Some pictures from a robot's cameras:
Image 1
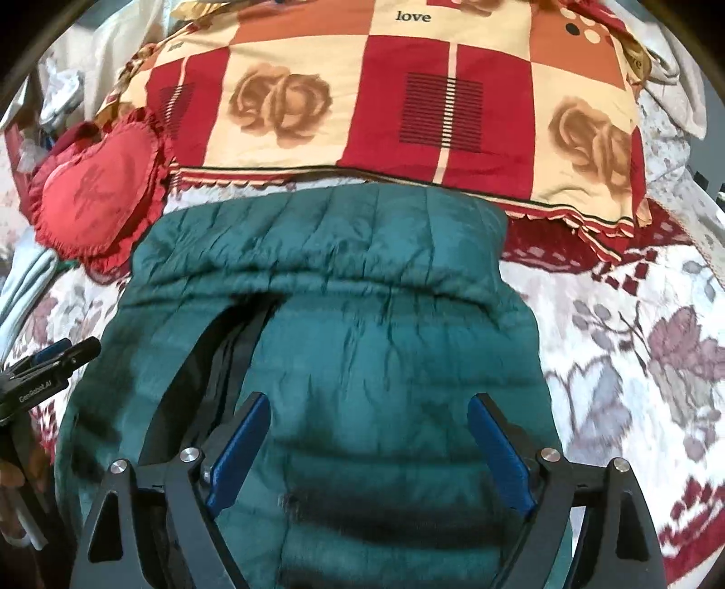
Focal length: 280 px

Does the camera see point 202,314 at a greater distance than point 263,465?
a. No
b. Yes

b

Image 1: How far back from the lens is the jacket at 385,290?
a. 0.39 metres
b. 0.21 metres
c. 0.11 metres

b

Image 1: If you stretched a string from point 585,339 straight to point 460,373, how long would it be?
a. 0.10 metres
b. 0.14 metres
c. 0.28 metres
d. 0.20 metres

b

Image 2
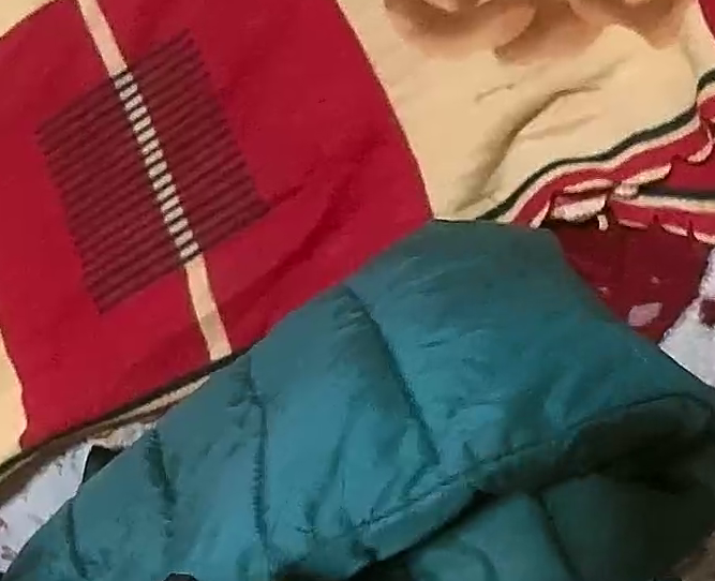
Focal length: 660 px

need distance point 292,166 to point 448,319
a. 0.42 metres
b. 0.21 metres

b

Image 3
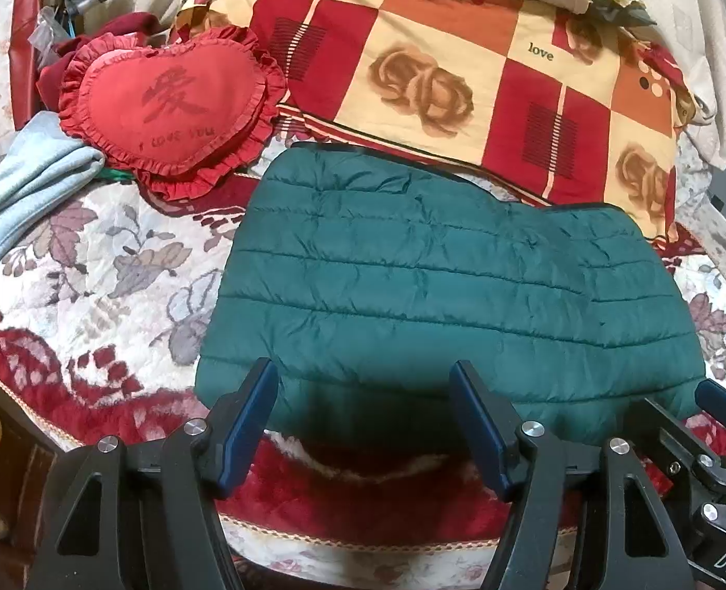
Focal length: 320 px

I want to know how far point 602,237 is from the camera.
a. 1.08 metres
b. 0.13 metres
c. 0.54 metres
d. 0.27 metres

d

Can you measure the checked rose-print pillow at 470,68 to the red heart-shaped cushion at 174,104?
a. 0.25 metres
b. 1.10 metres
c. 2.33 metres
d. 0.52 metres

d

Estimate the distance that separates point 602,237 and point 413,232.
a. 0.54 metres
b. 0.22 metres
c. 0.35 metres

b

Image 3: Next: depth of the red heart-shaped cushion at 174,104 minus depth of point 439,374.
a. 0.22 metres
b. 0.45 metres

a

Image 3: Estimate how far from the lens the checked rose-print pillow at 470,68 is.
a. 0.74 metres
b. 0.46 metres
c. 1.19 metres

b

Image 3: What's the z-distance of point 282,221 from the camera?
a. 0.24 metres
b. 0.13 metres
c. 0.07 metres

a

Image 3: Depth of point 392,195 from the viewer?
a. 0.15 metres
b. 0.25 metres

b

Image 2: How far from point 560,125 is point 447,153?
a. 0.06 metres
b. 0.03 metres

a

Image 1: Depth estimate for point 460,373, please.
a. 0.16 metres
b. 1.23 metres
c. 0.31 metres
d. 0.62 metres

a

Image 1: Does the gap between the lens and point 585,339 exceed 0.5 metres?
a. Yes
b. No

b

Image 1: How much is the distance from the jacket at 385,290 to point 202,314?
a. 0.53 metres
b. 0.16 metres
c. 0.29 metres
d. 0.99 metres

b

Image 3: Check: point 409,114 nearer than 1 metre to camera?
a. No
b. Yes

b

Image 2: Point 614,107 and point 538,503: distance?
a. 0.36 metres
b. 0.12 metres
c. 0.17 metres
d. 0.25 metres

d

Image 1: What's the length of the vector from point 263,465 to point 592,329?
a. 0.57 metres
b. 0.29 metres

b

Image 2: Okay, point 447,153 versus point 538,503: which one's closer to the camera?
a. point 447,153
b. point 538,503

b

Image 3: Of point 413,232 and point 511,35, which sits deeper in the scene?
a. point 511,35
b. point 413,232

a

